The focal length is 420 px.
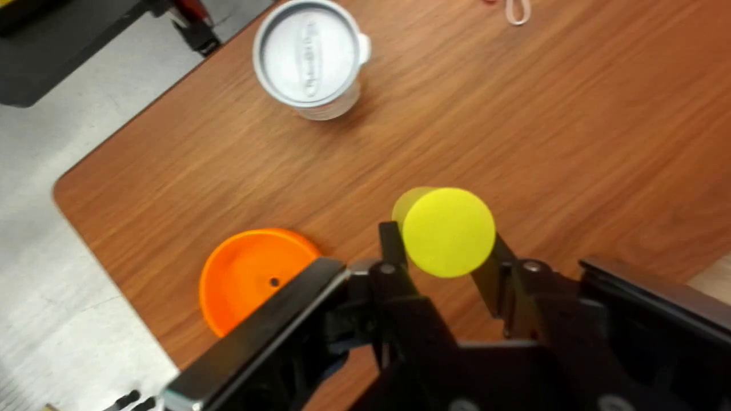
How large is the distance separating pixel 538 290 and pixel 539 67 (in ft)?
0.776

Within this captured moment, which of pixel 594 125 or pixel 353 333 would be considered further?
pixel 594 125

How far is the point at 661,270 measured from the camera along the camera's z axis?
0.303 meters

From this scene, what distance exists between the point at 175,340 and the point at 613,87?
376 mm

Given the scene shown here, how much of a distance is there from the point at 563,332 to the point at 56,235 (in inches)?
50.86

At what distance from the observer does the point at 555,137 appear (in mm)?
304

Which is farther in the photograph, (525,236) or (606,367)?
(525,236)

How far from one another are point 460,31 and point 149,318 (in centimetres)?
32.0

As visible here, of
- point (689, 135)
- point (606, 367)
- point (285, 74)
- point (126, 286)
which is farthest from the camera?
point (126, 286)

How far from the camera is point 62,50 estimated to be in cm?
34.6

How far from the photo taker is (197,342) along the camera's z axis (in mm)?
325

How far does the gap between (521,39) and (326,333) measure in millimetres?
273

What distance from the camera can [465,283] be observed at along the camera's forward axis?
1.025 feet

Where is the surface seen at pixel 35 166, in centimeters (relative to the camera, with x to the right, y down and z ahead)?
(-84.9, -10.5, 107.2)

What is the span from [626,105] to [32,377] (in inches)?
55.51

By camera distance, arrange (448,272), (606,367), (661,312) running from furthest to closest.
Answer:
1. (448,272)
2. (661,312)
3. (606,367)

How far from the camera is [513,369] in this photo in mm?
89

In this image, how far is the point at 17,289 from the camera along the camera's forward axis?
108.1cm

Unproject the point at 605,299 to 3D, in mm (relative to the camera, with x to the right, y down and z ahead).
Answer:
(66, 26, 117)

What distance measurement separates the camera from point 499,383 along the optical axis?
0.082 metres

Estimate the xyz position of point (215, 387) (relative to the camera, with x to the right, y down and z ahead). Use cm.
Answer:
(-2.9, 3.5, 8.1)

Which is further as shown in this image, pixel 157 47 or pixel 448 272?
pixel 157 47

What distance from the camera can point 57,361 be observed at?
1084 mm
